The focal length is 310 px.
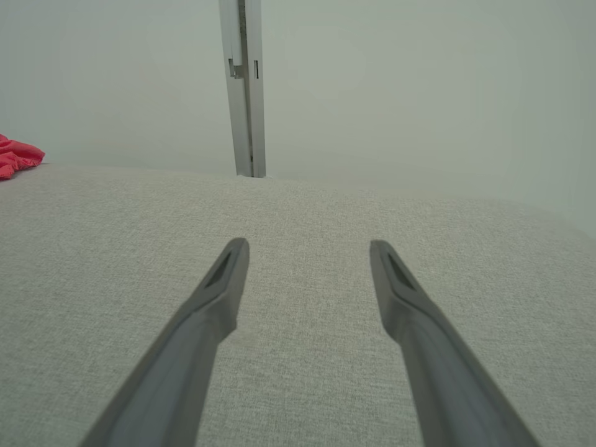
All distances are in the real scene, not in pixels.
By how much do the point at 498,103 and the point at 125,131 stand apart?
2.827 feet

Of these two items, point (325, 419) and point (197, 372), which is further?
point (325, 419)

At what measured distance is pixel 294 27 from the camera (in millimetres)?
602

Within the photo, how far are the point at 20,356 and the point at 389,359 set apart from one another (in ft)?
0.828

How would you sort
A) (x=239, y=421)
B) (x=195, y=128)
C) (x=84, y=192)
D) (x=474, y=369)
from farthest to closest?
(x=195, y=128)
(x=84, y=192)
(x=239, y=421)
(x=474, y=369)

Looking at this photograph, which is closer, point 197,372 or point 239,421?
point 197,372

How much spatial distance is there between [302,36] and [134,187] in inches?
17.61

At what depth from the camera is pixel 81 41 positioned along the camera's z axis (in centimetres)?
64.9

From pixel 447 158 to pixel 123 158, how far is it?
809mm

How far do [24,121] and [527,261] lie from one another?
3.573 ft

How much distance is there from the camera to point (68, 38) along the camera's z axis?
0.646 m

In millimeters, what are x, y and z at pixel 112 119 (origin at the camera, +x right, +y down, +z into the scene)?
(-455, -255, 737)

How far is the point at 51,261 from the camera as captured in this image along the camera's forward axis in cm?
27.5

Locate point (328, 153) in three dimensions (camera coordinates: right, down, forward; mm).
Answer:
(74, -168, 731)

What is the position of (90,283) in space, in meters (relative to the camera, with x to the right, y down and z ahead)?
(-0.174, 0.051, 0.253)

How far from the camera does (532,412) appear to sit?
183 millimetres

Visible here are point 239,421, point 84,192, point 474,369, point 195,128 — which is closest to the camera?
point 474,369

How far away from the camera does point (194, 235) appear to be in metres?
0.313

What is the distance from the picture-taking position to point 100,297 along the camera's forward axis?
24.2 cm

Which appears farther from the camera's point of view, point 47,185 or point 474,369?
point 47,185

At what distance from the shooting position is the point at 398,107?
0.660 m

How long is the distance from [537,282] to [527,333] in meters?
0.075

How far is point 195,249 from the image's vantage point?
0.963 ft
